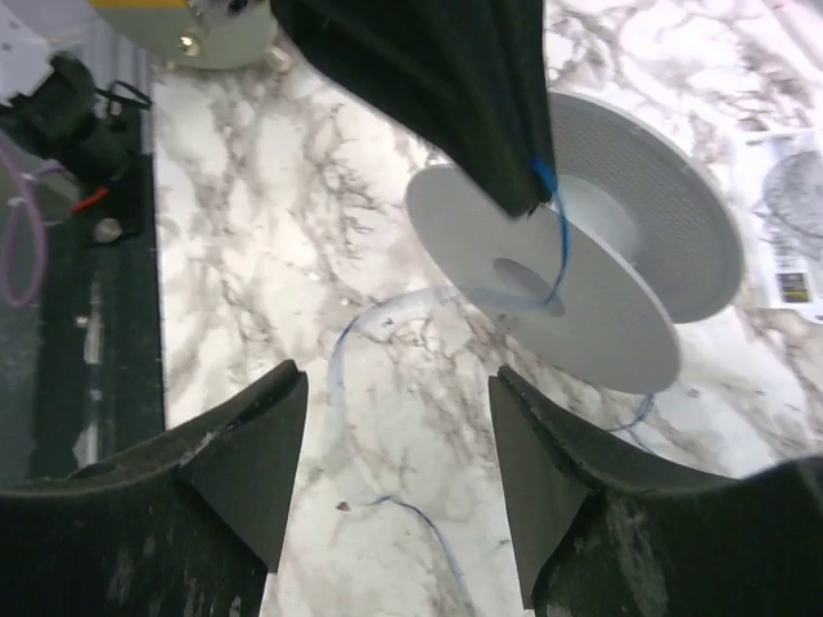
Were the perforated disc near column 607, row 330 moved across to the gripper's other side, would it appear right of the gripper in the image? No
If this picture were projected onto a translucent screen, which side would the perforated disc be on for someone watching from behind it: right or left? Left
